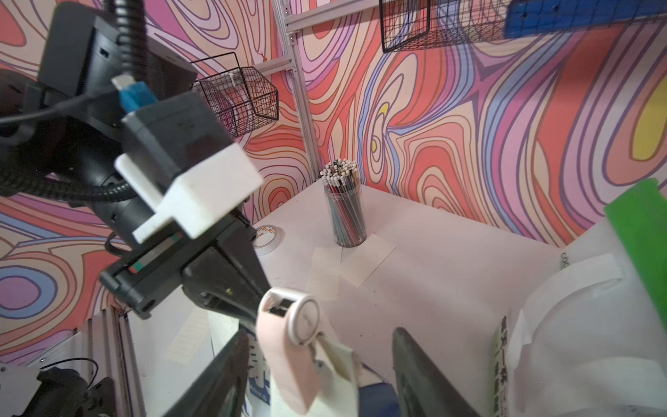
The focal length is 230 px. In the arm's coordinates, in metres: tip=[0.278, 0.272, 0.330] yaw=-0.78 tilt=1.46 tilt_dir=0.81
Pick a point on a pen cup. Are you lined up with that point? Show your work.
Pen cup: at (348, 223)
Where the gripper would land if lowered straight down: below the picture
Gap right in the picture ≈ 0.017 m
Gap up in the picture ≈ 0.384 m
Picture right, in the arm's axes = (cos(yaw), sin(yaw)) = (cos(-0.78), sin(-0.78)) = (0.711, -0.703)
Picture up, in the arm's axes = (-sin(yaw), cos(yaw)) = (0.703, 0.711)
Move = gap right · picture right + gap up · picture up = 0.017 · (0.711, -0.703) + 0.384 · (0.703, 0.711) = (0.282, 0.261) m
Target = tip + move = (0.278, 0.272) + (0.282, 0.261) = (0.560, 0.533) m
Length of the move = √(0.282² + 0.261²) = 0.384 m
Lined up (within 0.02 m)? 0.384 ≥ 0.02, so no
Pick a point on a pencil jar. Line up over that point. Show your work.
Pencil jar: at (341, 181)
Where the gripper would land if lowered straight down: below the picture
Gap right in the picture ≈ 0.014 m
Gap up in the picture ≈ 0.378 m
Picture right, in the arm's axes = (cos(yaw), sin(yaw)) = (cos(-0.78), sin(-0.78)) = (0.711, -0.703)
Picture up, in the arm's axes = (-sin(yaw), cos(yaw)) = (0.703, 0.711)
Move = gap right · picture right + gap up · picture up = 0.014 · (0.711, -0.703) + 0.378 · (0.703, 0.711) = (0.276, 0.259) m
Target = tip + move = (0.278, 0.272) + (0.276, 0.259) = (0.554, 0.531) m
Length of the move = √(0.276² + 0.259²) = 0.378 m
Already lined up (within 0.02 m)? 0.378 ≥ 0.02, so no
